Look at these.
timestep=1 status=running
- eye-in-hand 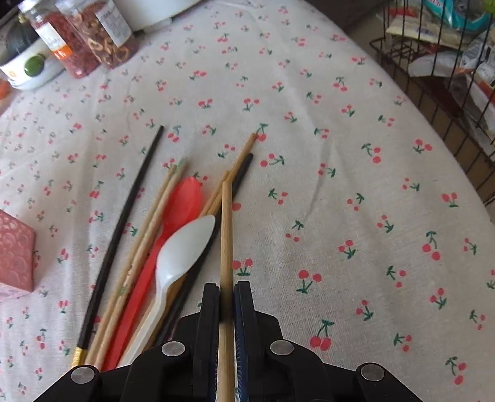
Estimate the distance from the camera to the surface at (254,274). 17.9 cm.
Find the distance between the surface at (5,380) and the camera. 16.5 cm.
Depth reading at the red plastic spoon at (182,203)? 20.3 cm.
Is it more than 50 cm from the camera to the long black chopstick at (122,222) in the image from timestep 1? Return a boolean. False
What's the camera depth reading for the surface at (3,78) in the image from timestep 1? 37.2 cm.
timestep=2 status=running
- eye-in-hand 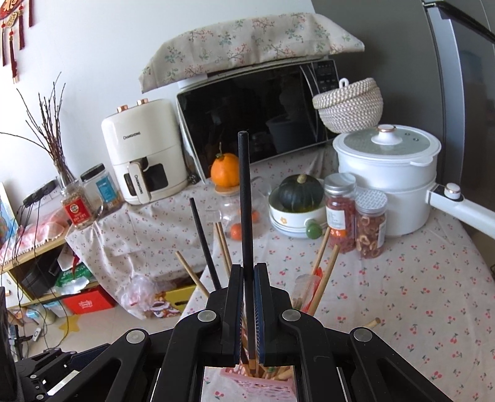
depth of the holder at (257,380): 17.9 cm.
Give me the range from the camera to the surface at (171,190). 67.0 cm.
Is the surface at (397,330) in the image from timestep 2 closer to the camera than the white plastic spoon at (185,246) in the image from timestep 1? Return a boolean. False
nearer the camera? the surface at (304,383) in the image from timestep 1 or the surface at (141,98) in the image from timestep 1 The surface at (304,383) in the image from timestep 1.
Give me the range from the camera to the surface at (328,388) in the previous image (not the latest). 6.1 cm.
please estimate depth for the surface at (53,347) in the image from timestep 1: 17.7 cm.
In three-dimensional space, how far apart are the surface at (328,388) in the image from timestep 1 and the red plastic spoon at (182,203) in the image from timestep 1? 16.4 cm.
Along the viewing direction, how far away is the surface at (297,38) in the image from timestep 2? 47.2 cm.
